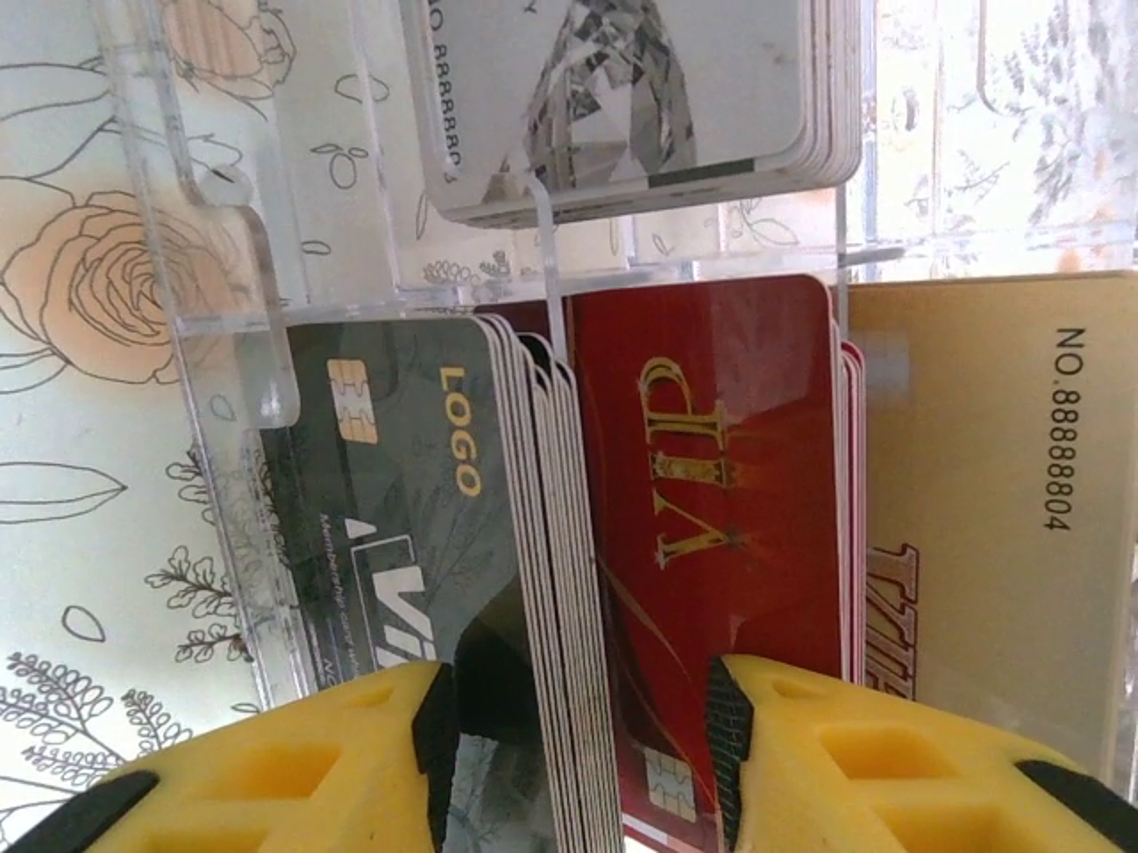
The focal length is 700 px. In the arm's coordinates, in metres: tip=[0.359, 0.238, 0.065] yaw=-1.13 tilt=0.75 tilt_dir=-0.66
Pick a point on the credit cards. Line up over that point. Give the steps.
Credit cards: at (712, 461)
Spot straight below the gripper: (583, 690)
Error right in the picture ≈ 0.010 m
Error up in the picture ≈ 0.032 m
Picture right, in the arm's axes = (cos(yaw), sin(yaw)) = (cos(-1.13), sin(-1.13)) = (0.427, -0.904)
Picture up, in the arm's axes = (-sin(yaw), cos(yaw)) = (0.904, 0.427)
Move = error right × picture right + error up × picture up = 0.010 × (0.427, -0.904) + 0.032 × (0.904, 0.427) = (0.033, 0.005) m
Goal = tip + move = (0.359, 0.238) + (0.033, 0.005) = (0.392, 0.243) m
Distance to move = √(0.033² + 0.005²) = 0.033 m
Lined up already (within 0.02 m)? 0.033 ≥ 0.02, so no
